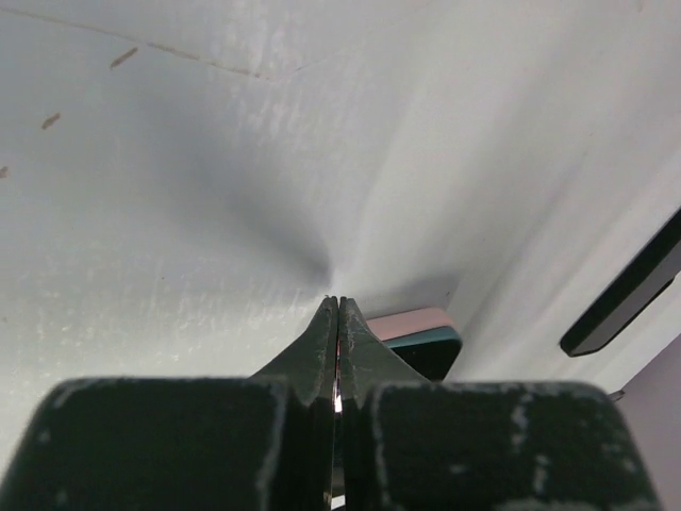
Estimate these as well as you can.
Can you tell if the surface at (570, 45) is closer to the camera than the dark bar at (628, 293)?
Yes.
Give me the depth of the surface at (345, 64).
Around 4.1 inches.
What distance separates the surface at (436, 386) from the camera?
Around 1.3 inches.
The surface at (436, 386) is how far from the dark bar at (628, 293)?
Around 13.4 inches.
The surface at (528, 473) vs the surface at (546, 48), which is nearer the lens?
The surface at (528, 473).
